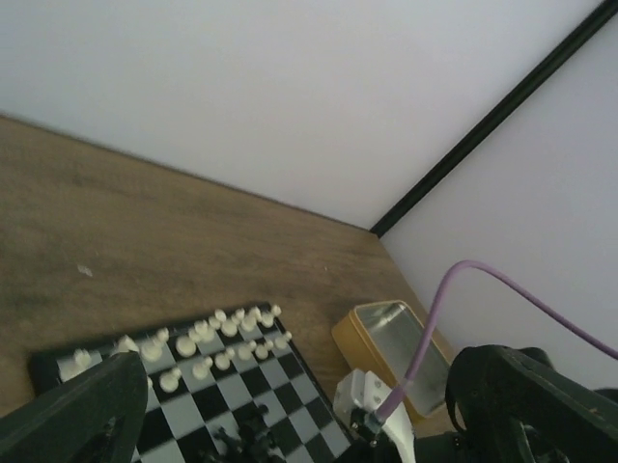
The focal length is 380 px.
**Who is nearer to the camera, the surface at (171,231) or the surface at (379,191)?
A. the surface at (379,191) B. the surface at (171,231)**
B.

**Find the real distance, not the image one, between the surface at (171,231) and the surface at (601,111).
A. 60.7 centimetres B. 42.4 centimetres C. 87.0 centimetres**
C.

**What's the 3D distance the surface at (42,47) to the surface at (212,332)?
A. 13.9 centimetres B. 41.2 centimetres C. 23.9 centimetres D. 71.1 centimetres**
B.

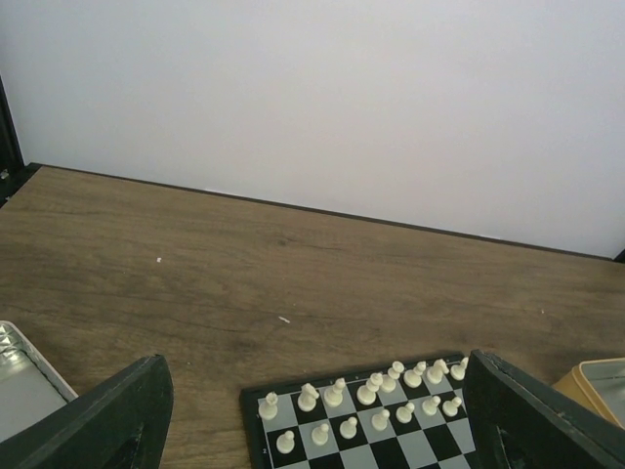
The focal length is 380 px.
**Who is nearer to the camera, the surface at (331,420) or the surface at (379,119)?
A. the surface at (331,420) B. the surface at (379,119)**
A.

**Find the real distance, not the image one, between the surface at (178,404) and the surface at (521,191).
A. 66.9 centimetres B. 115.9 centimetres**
A.

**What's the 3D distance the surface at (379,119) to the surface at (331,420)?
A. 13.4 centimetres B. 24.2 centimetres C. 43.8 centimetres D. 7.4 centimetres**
C.

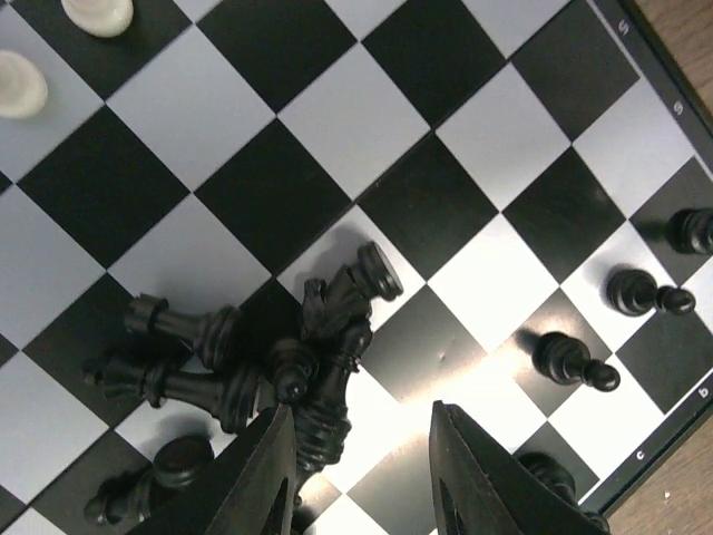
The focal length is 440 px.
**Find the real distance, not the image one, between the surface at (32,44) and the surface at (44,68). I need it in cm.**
0.6 centimetres.

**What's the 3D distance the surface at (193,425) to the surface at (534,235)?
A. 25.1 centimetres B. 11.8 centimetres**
B.

